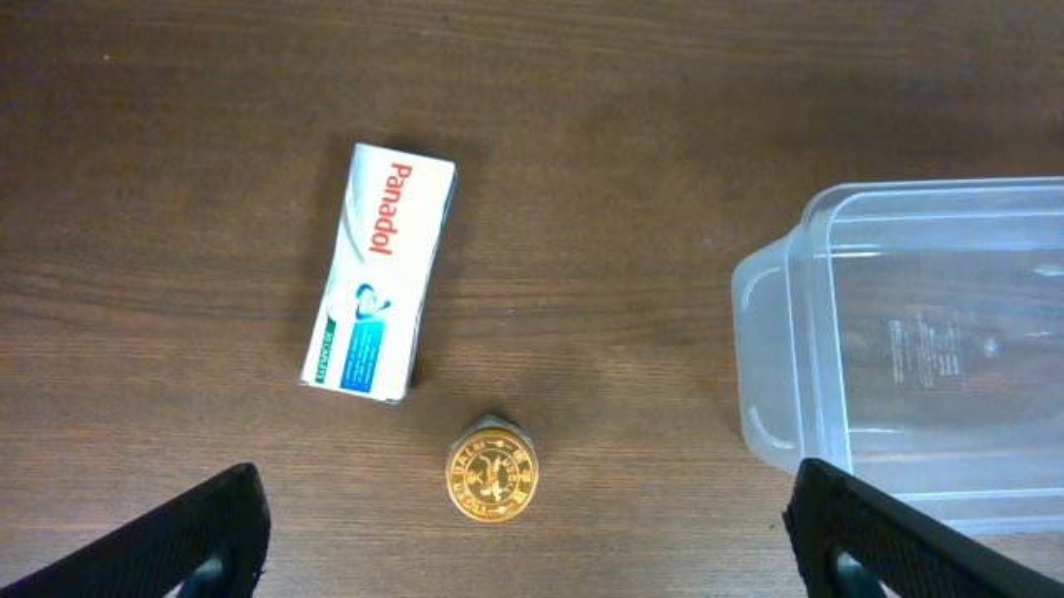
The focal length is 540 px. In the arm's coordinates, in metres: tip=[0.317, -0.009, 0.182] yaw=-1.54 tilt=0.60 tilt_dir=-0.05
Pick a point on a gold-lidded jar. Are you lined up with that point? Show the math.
Gold-lidded jar: at (492, 465)
Going straight down, the gripper lands at: (512, 416)
Offset right in the picture ≈ -0.009 m
Offset up in the picture ≈ -0.018 m
Picture right, in the arm's axes = (cos(yaw), sin(yaw)) = (cos(-1.54), sin(-1.54)) = (0.031, -1.000)
Picture up, in the arm's axes = (-sin(yaw), cos(yaw)) = (1.000, 0.031)
Move = offset right * picture right + offset up * picture up = -0.009 * (0.031, -1.000) + (-0.018) * (1.000, 0.031) = (-0.018, 0.008) m
Target = tip + move = (0.317, -0.009) + (-0.018, 0.008) = (0.299, -0.001) m
Length of the move = sqrt((-0.018)^2 + 0.008^2) = 0.01970 m
Lined up (within 0.02 m)? 0.01970 < 0.02, so yes
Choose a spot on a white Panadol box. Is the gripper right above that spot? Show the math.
White Panadol box: at (401, 183)
Going straight down, the gripper lands at: (512, 416)
Offset right in the picture ≈ -0.058 m
Offset up in the picture ≈ 0.114 m
Picture right, in the arm's axes = (cos(yaw), sin(yaw)) = (cos(-1.54), sin(-1.54)) = (0.031, -1.000)
Picture up, in the arm's axes = (-sin(yaw), cos(yaw)) = (1.000, 0.031)
Move = offset right * picture right + offset up * picture up = -0.058 * (0.031, -1.000) + 0.114 * (1.000, 0.031) = (0.112, 0.062) m
Target = tip + move = (0.317, -0.009) + (0.112, 0.062) = (0.429, 0.053) m
Length of the move = sqrt(0.112^2 + 0.062^2) = 0.128 m
Lined up (within 0.02 m)? 0.128 >= 0.02, so no
